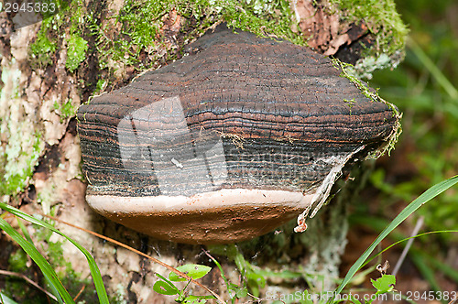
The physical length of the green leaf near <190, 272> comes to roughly 0.027 m.
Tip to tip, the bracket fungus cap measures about 0.190 m.
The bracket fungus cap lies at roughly 0.371 m from the camera.
